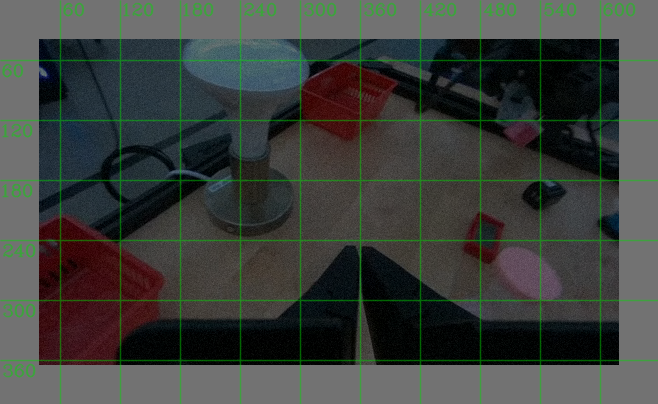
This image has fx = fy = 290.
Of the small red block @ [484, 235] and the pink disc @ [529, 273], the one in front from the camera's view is the pink disc.
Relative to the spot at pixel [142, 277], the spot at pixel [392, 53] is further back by 120.2 inches.
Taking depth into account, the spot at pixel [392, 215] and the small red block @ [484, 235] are 4.3 inches apart.
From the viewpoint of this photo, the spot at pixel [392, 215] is 14.2 inches away.
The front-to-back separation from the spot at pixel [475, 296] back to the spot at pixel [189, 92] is 73.0 inches.
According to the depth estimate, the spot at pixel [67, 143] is 61.8 inches from the camera.
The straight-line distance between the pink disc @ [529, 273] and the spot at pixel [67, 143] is 83.1 inches.
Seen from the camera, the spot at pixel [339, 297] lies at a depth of 2.7 inches.
